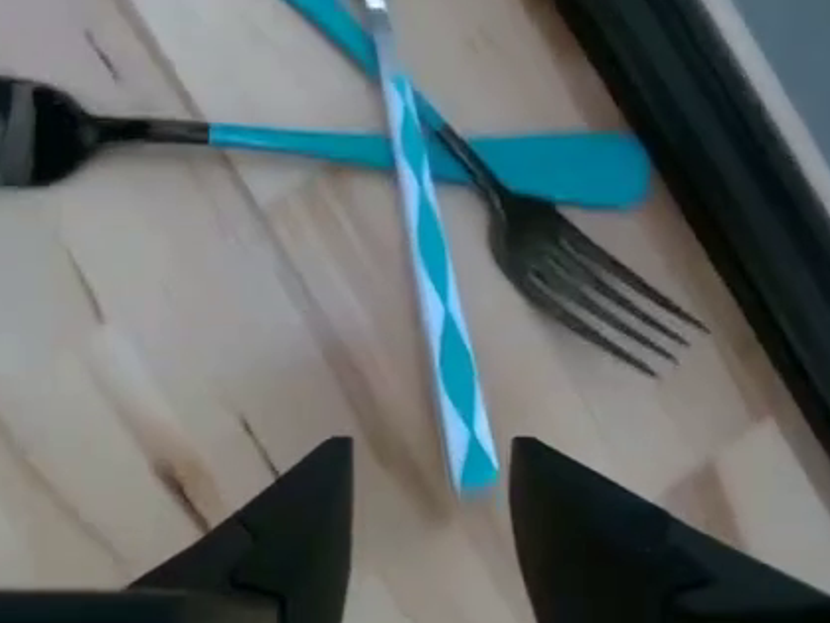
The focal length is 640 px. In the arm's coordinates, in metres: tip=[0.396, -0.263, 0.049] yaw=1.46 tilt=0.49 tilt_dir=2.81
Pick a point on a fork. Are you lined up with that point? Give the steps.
Fork: at (16, 135)
Going straight down, the gripper lands at: (396, 453)
Offset right in the image ≈ -0.091 m
Offset up in the image ≈ 0.073 m
Image right, in the arm's axes = (cos(yaw), sin(yaw)) = (cos(1.46), sin(1.46)) = (0.111, 0.994)
Image up, in the arm's axes = (-sin(yaw), cos(yaw)) = (-0.994, 0.111)
Move = offset right · image right + offset up · image up = -0.091 · (0.111, 0.994) + 0.073 · (-0.994, 0.111) = (-0.083, -0.082) m
New position = tip + move = (0.396, -0.263) + (-0.083, -0.082) = (0.313, -0.345) m
Length of the move = √((-0.083)² + (-0.082)²) = 0.117 m
Lined up (within 0.02 m)? 0.117 ≥ 0.02, so no
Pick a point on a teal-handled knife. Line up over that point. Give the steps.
Teal-handled knife: at (455, 374)
Going straight down, the gripper lands at: (396, 453)
Offset right in the image ≈ 0.012 m
Offset up in the image ≈ 0.018 m
Image right, in the arm's axes = (cos(yaw), sin(yaw)) = (cos(1.46), sin(1.46)) = (0.111, 0.994)
Image up, in the arm's axes = (-sin(yaw), cos(yaw)) = (-0.994, 0.111)
Move = offset right · image right + offset up · image up = 0.012 · (0.111, 0.994) + 0.018 · (-0.994, 0.111) = (-0.017, 0.014) m
New position = tip + move = (0.396, -0.263) + (-0.017, 0.014) = (0.379, -0.249) m
Length of the move = √((-0.017)² + 0.014²) = 0.022 m
Lined up already (within 0.02 m)? 0.022 ≥ 0.02, so no
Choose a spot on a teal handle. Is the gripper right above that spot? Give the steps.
Teal handle: at (570, 167)
Going straight down, the gripper lands at: (396, 453)
Offset right in the image ≈ 0.043 m
Offset up in the image ≈ 0.072 m
Image right, in the arm's axes = (cos(yaw), sin(yaw)) = (cos(1.46), sin(1.46)) = (0.111, 0.994)
Image up, in the arm's axes = (-sin(yaw), cos(yaw)) = (-0.994, 0.111)
Move = offset right · image right + offset up · image up = 0.043 · (0.111, 0.994) + 0.072 · (-0.994, 0.111) = (-0.067, 0.051) m
New position = tip + move = (0.396, -0.263) + (-0.067, 0.051) = (0.329, -0.212) m
Length of the move = √((-0.067)² + 0.051²) = 0.084 m
Lined up (within 0.02 m)? 0.084 ≥ 0.02, so no
